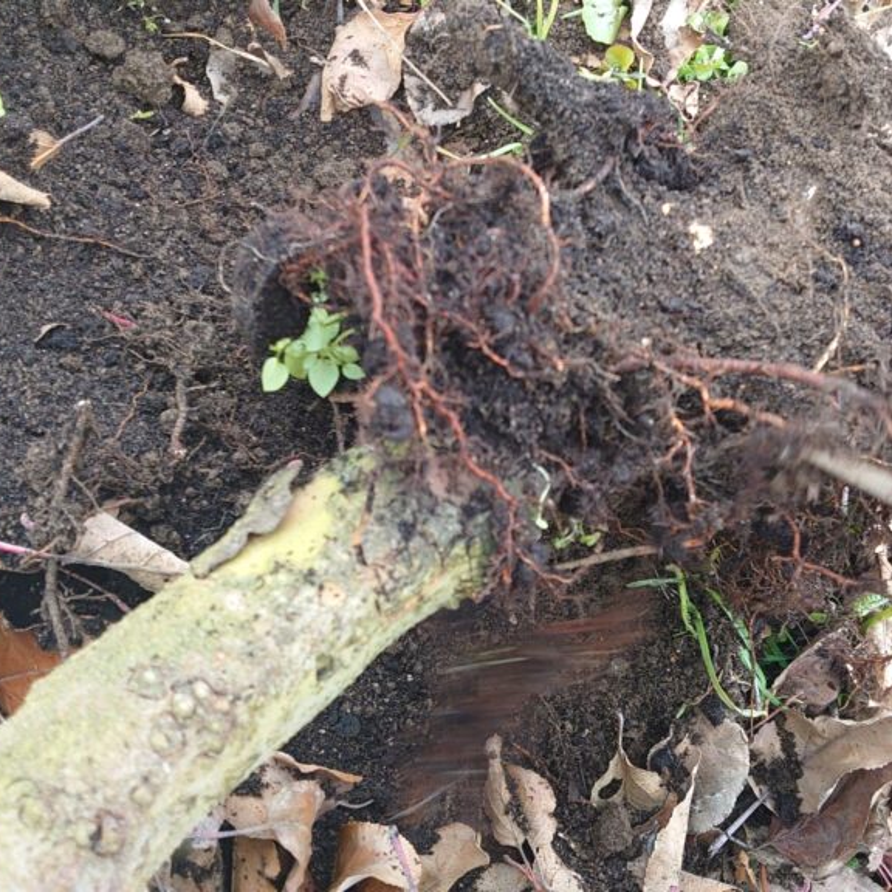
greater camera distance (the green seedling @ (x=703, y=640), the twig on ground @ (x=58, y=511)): The green seedling.
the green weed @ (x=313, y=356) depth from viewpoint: 43.6 cm.
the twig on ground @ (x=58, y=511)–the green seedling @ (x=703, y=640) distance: 31.5 cm.
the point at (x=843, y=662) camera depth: 61.7 cm.
